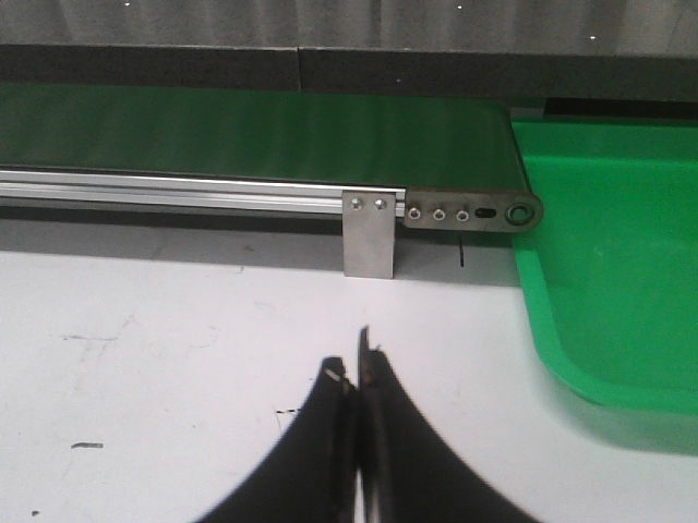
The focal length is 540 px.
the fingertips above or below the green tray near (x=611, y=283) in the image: below
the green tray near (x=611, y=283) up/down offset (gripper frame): 0.077 meters down
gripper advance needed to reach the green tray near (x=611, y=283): 0.231 meters
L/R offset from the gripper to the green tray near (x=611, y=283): 0.171 meters to the right
